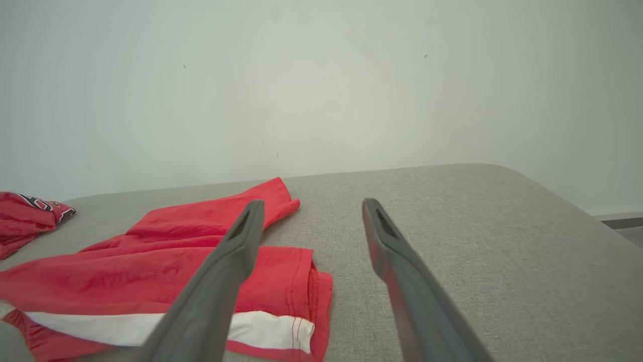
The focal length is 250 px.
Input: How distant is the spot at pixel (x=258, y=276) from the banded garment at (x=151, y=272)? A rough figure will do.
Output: 10 cm.
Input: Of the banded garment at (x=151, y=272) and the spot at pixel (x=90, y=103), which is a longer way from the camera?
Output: The spot at pixel (x=90, y=103).
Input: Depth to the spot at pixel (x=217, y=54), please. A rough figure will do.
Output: 58 cm.
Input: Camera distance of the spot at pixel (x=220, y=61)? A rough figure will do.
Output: 58 cm.
